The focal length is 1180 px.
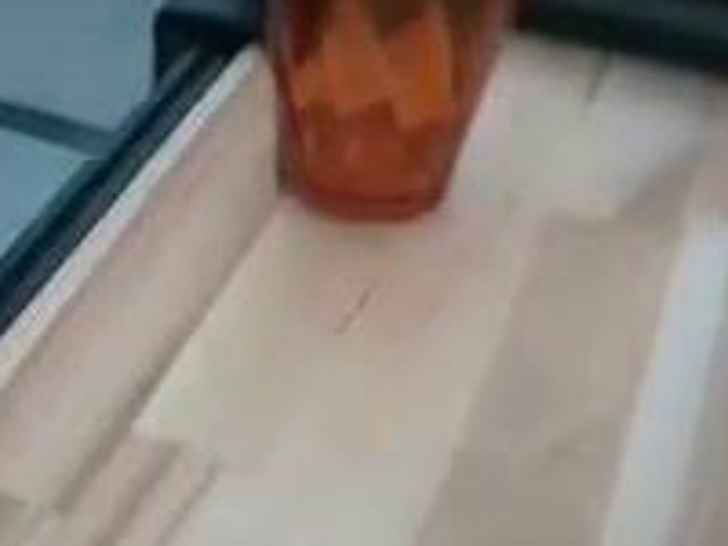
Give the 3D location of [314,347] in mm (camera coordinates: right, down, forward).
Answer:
(-16, 23, 369)

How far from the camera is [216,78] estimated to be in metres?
0.482

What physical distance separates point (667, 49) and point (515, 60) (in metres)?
0.061

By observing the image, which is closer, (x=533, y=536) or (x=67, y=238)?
(x=533, y=536)

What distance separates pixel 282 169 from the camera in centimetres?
42.3

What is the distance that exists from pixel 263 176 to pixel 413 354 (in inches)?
3.95

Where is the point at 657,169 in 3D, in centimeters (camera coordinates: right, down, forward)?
(10.4, -3.6, 46.4)

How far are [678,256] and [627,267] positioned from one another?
2.0 centimetres

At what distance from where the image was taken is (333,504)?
0.322m

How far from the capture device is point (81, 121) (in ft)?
5.859

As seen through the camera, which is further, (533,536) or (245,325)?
(245,325)

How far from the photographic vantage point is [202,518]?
31.1cm

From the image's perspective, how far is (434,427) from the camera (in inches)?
13.75

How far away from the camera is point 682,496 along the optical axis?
341 mm

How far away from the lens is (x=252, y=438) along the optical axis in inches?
13.23

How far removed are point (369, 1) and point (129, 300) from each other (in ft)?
0.381

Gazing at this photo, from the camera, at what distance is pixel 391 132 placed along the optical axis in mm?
395

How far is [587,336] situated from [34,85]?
5.290 ft

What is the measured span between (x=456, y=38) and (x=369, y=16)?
1.11 inches

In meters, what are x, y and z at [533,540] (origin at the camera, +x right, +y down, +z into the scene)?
(0.044, 0.072, 0.321)
